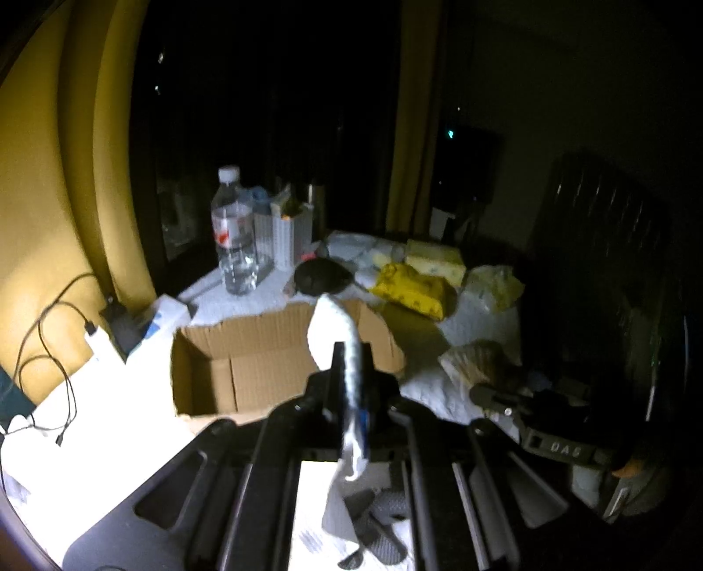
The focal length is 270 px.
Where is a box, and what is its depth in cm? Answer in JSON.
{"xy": [428, 258], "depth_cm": 50.8}
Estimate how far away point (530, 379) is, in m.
0.189
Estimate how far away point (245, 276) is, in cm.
45.0
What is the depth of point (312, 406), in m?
0.085
